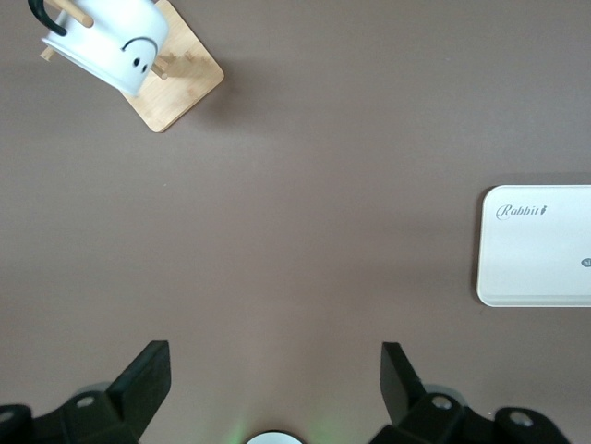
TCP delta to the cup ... left: 164 mm, then up: 214 mm, then forward: 196 mm
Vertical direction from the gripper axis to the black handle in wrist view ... up
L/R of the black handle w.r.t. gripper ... left
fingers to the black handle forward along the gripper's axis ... 168 mm
